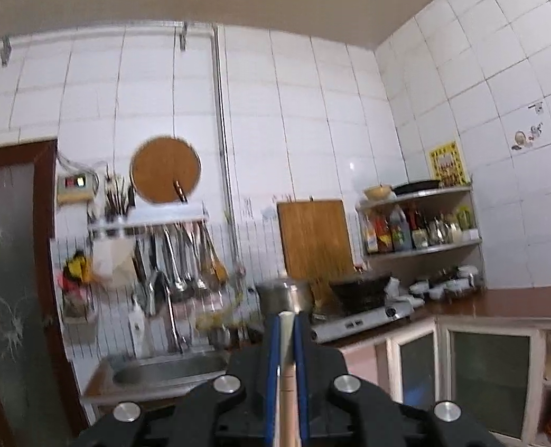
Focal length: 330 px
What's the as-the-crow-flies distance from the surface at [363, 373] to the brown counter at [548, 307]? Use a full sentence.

Measured in 3D, the distance from the surface at [363, 373] to the brown counter at [548, 307] is 0.85 m.

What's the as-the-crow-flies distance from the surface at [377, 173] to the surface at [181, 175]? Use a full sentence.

Measured in 3D, the distance from the surface at [377, 173] to the surface at [181, 175] is 1.29 m.

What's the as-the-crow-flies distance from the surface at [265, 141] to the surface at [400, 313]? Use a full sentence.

Measured in 3D, the distance from the surface at [265, 141] to the surface at [400, 313] is 1.18 m.

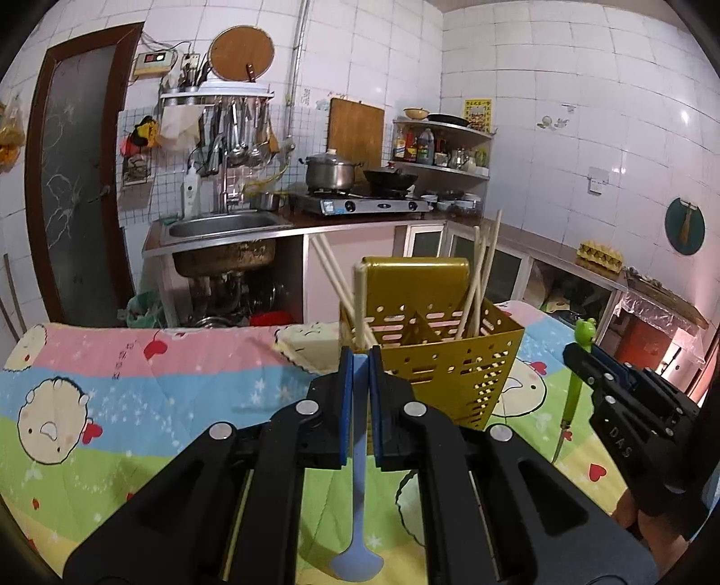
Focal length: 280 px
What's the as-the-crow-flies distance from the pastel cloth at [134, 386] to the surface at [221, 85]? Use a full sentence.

Measured in 3D, the distance from the pastel cloth at [134, 386] to the surface at [221, 85] is 1.40 m.

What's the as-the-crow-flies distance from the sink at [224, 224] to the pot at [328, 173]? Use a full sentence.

Measured in 3D, the distance from the sink at [224, 224] to the pot at [328, 173] is 0.52 m.

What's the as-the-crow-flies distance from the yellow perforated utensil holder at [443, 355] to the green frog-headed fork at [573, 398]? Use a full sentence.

Measured in 3D, the distance from the yellow perforated utensil holder at [443, 355] to the green frog-headed fork at [573, 398] is 0.11 m.

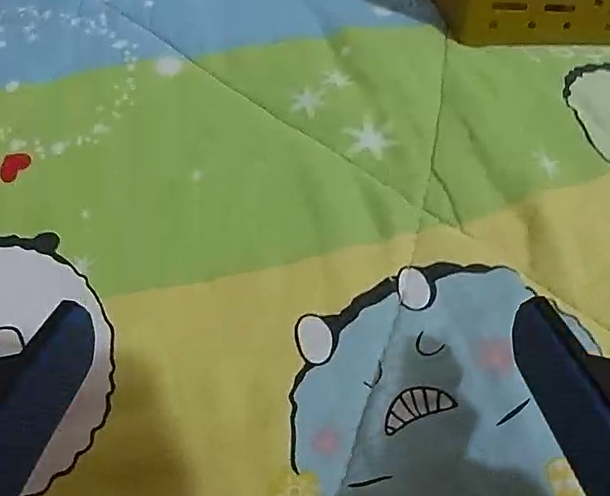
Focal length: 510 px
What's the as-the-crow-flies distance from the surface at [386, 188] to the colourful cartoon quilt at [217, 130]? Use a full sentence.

Measured in 3D, the distance from the surface at [386, 188] to the colourful cartoon quilt at [217, 130] is 0.07 m.

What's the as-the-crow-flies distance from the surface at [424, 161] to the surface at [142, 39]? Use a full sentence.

Measured in 3D, the distance from the surface at [424, 161] to the surface at [142, 39] is 0.15 m.

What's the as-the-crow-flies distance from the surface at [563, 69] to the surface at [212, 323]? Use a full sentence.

Measured in 3D, the distance from the surface at [563, 69] to the surface at [212, 323] is 0.20 m.

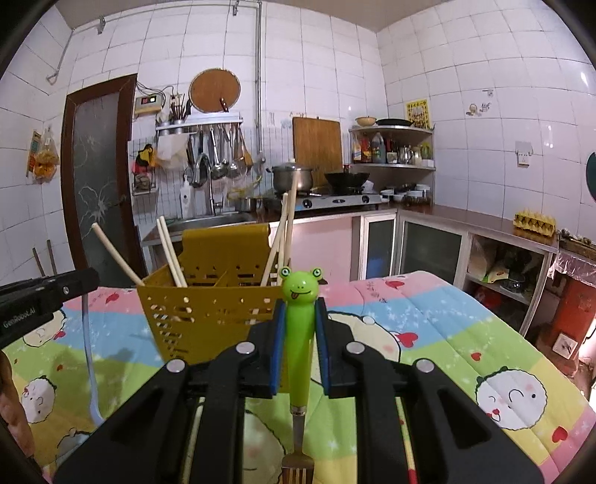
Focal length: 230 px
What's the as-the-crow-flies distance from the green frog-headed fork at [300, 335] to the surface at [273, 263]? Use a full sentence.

Measured in 3D, the distance from the green frog-headed fork at [300, 335] to the surface at [273, 263] is 0.14 m.

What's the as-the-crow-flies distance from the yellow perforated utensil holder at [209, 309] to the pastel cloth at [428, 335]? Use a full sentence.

Measured in 3D, the distance from the yellow perforated utensil holder at [209, 309] to the pastel cloth at [428, 335] is 0.27 m.

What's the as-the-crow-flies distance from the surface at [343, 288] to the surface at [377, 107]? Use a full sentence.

Measured in 3D, the distance from the surface at [343, 288] to the surface at [377, 107] is 2.15 m.

